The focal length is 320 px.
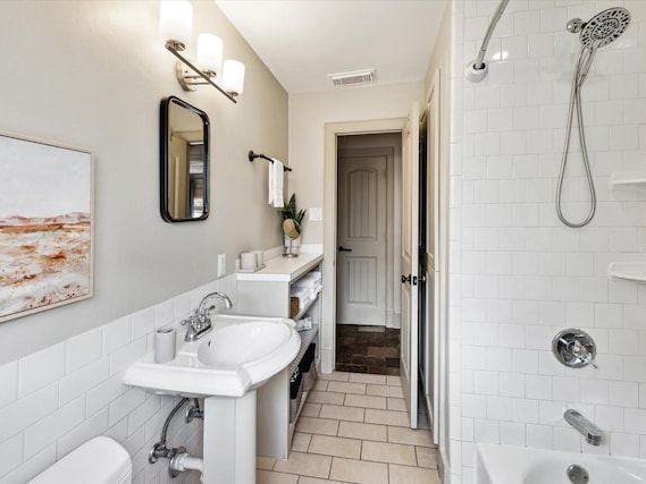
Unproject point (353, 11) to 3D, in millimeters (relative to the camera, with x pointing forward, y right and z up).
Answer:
(1798, 174, 1301)

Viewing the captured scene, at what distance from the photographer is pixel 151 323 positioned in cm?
123

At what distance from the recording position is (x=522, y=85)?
142 centimetres

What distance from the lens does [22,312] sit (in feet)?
2.59

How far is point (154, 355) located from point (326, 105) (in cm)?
241

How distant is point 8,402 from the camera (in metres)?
0.77

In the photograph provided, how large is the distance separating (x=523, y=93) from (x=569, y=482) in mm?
1689

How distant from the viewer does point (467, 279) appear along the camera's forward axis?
58.2 inches

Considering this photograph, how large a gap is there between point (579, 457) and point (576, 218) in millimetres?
1041

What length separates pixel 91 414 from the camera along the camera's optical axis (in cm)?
98

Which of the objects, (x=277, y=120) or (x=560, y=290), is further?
(x=277, y=120)

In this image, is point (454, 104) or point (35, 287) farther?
point (454, 104)

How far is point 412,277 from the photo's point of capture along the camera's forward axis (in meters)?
2.07

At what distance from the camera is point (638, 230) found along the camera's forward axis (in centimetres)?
134

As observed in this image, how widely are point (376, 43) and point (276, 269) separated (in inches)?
64.3

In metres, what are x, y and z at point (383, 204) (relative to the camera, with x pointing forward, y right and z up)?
(4.03, 0.76, 0.47)

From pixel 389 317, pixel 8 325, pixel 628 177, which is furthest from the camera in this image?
pixel 389 317

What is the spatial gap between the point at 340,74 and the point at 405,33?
25.6 inches

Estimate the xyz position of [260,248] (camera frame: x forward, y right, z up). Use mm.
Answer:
(2283, -446, -50)

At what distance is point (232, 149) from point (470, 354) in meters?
1.67

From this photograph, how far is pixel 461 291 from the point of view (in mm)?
1487

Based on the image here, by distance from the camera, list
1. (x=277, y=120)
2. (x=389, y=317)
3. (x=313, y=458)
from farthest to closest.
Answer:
(x=389, y=317)
(x=277, y=120)
(x=313, y=458)

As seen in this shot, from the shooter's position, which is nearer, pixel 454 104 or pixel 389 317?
pixel 454 104
